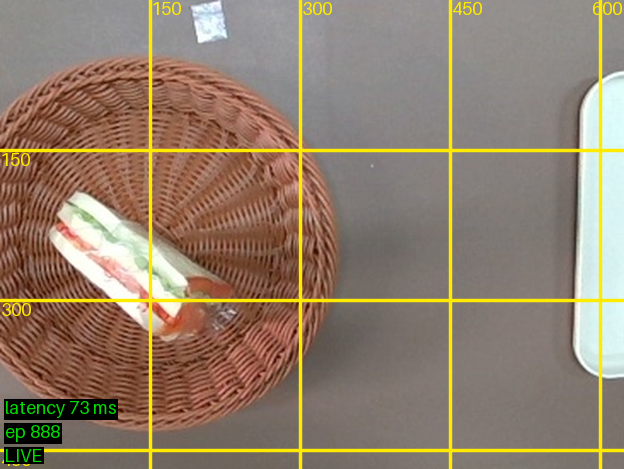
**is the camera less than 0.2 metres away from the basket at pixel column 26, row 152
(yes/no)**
no

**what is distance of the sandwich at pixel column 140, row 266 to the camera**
From where the picture was taken, the sandwich at pixel column 140, row 266 is about 0.455 metres away.

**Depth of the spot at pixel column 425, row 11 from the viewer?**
The spot at pixel column 425, row 11 has a depth from the camera of 0.547 metres.

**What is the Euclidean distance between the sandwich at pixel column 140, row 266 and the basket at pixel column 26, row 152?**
A string stretched from the sandwich at pixel column 140, row 266 to the basket at pixel column 26, row 152 would measure 0.143 metres.

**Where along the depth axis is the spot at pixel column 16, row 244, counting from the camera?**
Seen from the camera, the spot at pixel column 16, row 244 lies at a depth of 0.526 metres.

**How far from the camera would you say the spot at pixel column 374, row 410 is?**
Looking through the camera, the spot at pixel column 374, row 410 is about 0.602 metres away.

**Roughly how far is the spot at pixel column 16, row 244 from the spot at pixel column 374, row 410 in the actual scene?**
A straight line from the spot at pixel column 16, row 244 to the spot at pixel column 374, row 410 would be 0.344 metres long.

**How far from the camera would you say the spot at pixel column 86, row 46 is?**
The camera sees the spot at pixel column 86, row 46 at a depth of 0.523 metres.

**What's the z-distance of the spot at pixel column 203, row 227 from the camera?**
Looking through the camera, the spot at pixel column 203, row 227 is about 0.545 metres away.

